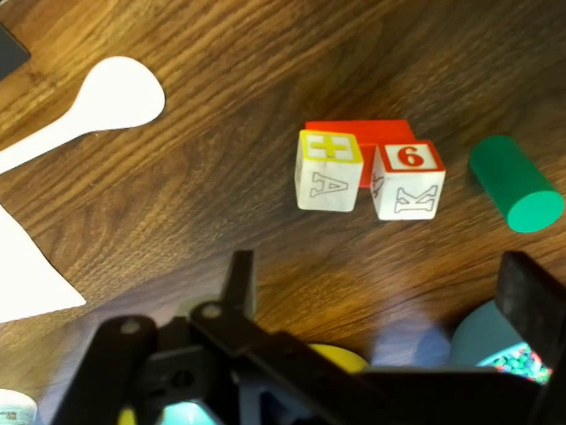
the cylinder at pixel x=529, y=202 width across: 2.8 centimetres
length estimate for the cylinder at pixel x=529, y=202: 6.3 centimetres
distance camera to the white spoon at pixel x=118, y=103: 24.4 centimetres
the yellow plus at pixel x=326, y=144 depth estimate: 22.4 centimetres
